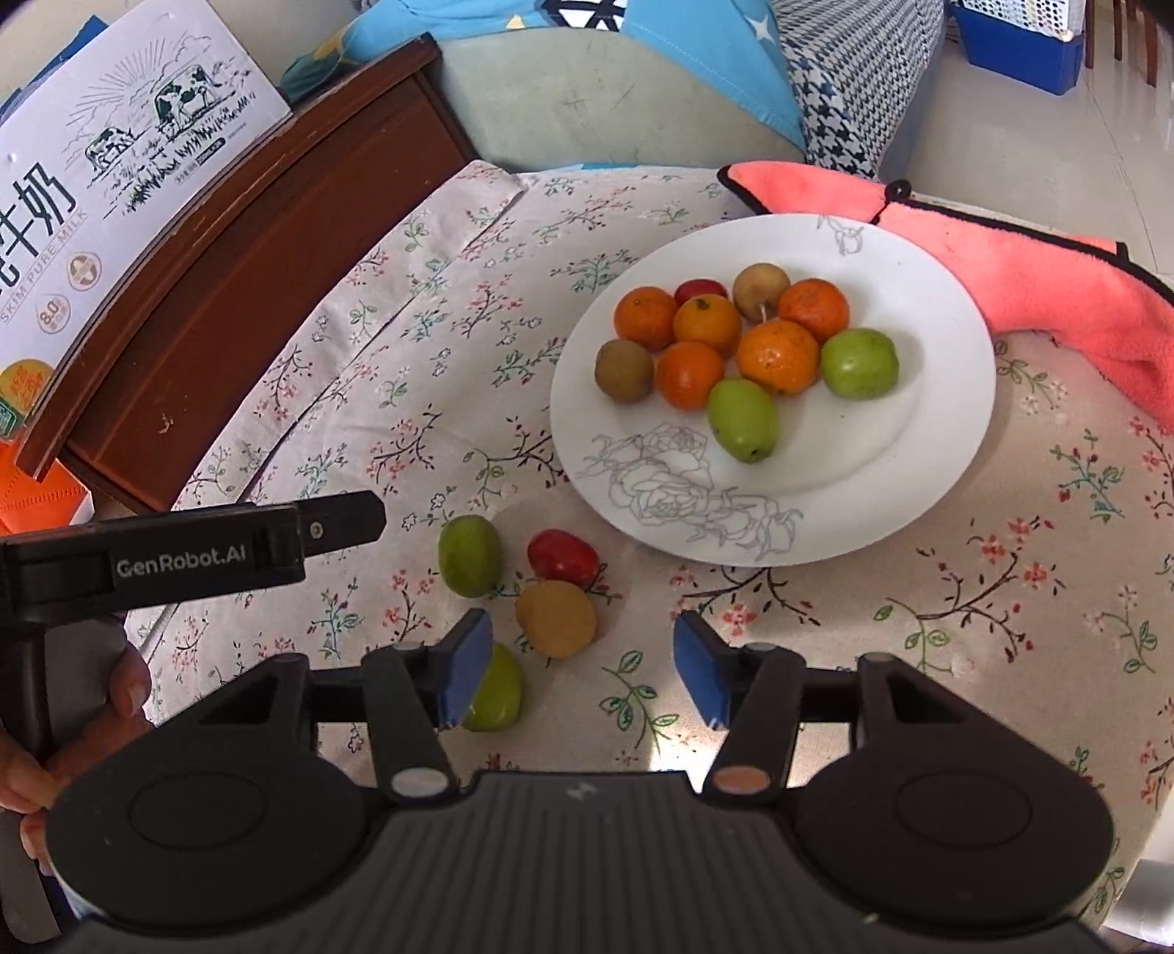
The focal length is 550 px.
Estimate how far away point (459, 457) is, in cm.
27.9
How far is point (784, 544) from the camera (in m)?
0.177
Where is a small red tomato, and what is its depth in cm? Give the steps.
Location: (556, 555)
Endpoints: (527, 549), (599, 564)
Apparent span = sqrt((599 - 527)^2 + (564 - 549)^2) = 74 px
Actual span: about 2.9 cm
Distance from the camera = focal length * actual span / apparent span = 550 * 2.9 / 74 = 21.6 cm
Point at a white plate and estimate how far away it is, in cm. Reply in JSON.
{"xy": [853, 472], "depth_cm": 18.5}
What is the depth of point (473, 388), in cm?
30.6
